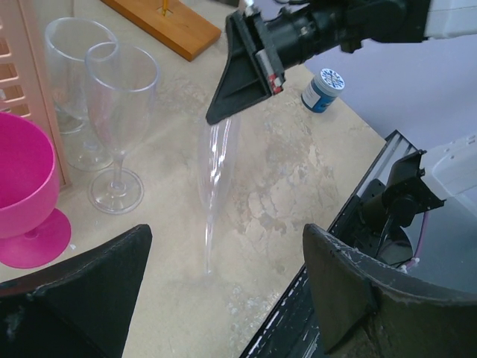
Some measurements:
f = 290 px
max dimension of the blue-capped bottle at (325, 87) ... 3.6 inches
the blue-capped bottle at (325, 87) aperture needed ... 2.4 inches
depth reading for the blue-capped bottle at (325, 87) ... 22.8 inches
